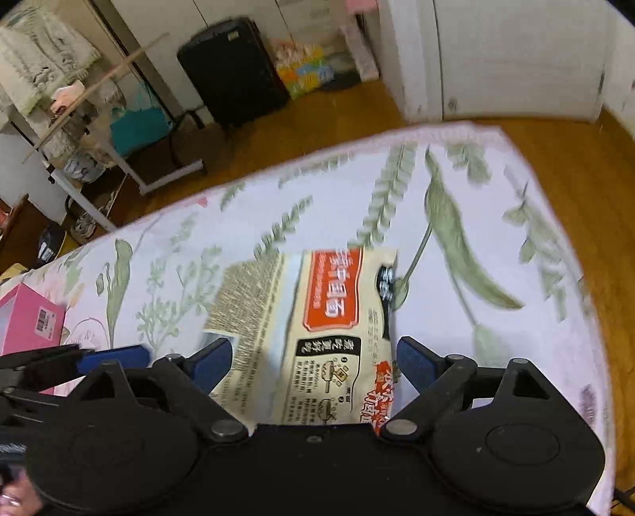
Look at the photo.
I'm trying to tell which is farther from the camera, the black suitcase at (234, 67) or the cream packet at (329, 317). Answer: The black suitcase, it's more distant.
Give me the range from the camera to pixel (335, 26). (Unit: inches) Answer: Roughly 43.2 in.
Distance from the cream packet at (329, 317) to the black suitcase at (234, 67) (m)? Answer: The distance is about 1.354 m.
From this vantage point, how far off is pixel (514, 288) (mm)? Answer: Somewhere near 186 mm.
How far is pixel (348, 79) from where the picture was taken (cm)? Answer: Estimated at 126.9 cm.
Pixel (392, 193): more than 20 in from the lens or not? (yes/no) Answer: No.
